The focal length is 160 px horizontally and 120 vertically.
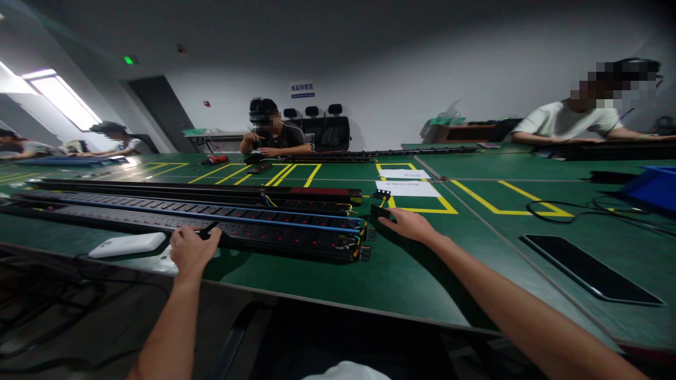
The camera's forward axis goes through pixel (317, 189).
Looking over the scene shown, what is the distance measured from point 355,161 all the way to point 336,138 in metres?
1.911

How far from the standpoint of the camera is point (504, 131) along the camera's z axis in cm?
168.1

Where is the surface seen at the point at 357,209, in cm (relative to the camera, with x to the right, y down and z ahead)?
(13.3, 8.6, 54.2)

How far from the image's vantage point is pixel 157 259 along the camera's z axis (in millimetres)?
423

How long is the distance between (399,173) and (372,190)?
0.263 metres

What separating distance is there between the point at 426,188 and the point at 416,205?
164mm

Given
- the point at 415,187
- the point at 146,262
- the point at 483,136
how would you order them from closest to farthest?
1. the point at 146,262
2. the point at 415,187
3. the point at 483,136

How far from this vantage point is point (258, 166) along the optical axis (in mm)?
1036

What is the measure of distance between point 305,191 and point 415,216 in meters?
0.355

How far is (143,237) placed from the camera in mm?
464

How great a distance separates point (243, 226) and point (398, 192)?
0.564m

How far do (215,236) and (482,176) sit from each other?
1.072m

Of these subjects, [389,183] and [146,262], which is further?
[389,183]

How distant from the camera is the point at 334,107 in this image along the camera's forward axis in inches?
102.29

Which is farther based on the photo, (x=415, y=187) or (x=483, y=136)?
(x=483, y=136)

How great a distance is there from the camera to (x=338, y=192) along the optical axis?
1.901ft

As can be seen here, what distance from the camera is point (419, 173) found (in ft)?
2.615

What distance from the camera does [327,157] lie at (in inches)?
41.22

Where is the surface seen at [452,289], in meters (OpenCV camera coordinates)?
(0.243, 0.238, 0.296)

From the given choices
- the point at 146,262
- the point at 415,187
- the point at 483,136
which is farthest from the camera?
the point at 483,136

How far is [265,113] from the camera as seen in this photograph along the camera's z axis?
43.23 inches

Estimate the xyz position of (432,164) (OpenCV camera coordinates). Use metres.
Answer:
(0.630, -0.185, 0.904)
